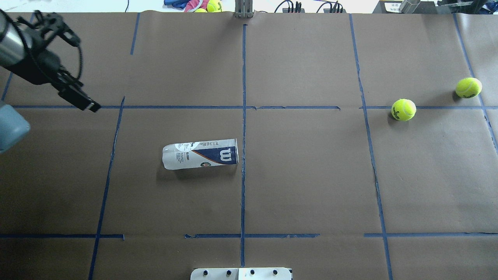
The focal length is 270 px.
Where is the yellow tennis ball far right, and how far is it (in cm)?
(469, 87), 86.8 cm
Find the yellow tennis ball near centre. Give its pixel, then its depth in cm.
(402, 109), 83.4 cm
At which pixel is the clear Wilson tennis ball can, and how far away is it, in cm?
(199, 153), 76.2 cm
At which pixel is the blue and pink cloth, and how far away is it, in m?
(190, 6), 1.162 m
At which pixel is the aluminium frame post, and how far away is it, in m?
(243, 8), 0.992 m
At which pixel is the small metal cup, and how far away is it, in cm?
(406, 6), 107.5 cm
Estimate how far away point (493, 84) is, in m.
0.934
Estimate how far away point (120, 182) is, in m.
0.803
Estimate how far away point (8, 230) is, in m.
0.753
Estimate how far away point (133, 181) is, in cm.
80.7
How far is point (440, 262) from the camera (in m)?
0.736
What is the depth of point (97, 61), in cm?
95.7
